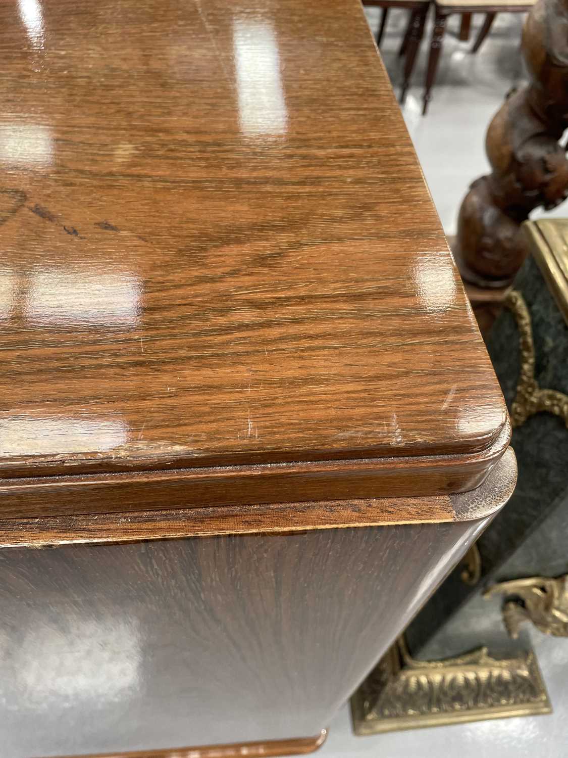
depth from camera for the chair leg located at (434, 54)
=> Approx. 3.02 m.
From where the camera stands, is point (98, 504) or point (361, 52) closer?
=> Point (98, 504).
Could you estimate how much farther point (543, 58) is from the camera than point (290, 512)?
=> Approx. 0.63 m.
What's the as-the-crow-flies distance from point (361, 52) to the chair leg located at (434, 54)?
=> Approx. 1.84 m.
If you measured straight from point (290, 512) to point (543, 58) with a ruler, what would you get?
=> Approx. 1.05 m.
